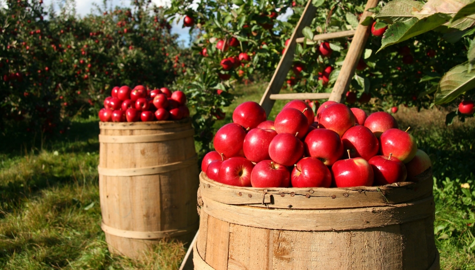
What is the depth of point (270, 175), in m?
1.293
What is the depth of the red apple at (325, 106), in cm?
171.3
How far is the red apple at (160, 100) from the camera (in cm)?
284.0
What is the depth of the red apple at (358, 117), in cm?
163.5
